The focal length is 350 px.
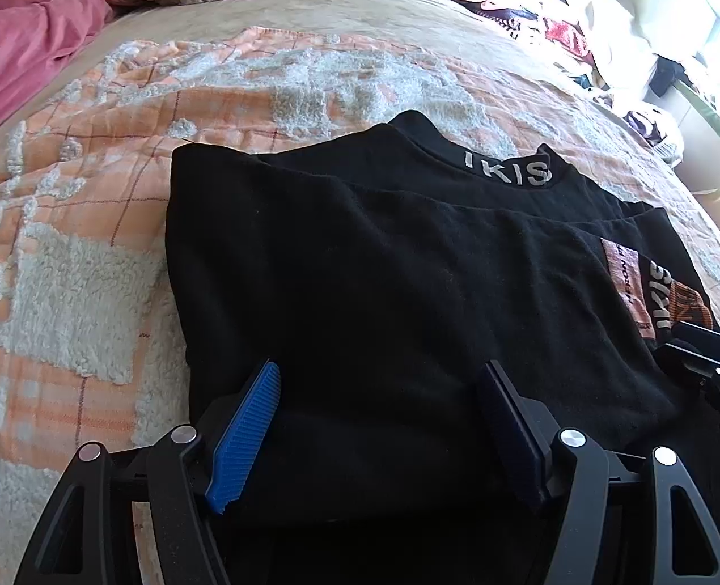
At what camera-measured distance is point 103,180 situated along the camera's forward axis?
0.157m

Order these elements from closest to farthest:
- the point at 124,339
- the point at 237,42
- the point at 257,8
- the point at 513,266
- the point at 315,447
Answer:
the point at 315,447, the point at 124,339, the point at 513,266, the point at 237,42, the point at 257,8

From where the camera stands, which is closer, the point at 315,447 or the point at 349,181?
the point at 315,447

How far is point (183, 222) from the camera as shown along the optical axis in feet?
0.424

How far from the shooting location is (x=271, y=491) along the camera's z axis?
0.085m

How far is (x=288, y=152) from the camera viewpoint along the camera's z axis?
17.8 centimetres

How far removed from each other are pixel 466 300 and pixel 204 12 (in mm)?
772

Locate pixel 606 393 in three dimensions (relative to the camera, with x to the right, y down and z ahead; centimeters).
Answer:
(10.2, 4.3, 11.5)

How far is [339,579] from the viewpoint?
0.079 meters

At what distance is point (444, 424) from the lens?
0.101m

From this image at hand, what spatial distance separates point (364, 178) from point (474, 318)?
93mm

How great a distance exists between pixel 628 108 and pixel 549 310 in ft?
5.356

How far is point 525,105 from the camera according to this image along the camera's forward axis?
14.59 inches

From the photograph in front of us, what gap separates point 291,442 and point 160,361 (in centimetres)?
6.2

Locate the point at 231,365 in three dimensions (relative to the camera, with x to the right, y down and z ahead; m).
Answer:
(-0.042, 0.024, 0.107)

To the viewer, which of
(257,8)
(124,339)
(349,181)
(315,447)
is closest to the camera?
(315,447)

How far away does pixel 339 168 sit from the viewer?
0.175 m

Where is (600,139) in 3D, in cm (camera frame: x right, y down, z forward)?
(33.4, -21.2, 36.9)

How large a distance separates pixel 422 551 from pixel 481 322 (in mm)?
86

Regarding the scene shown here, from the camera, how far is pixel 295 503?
0.084m

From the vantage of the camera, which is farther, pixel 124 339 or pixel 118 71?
pixel 118 71

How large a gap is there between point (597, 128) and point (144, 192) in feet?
1.918

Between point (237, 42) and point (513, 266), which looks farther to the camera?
point (237, 42)
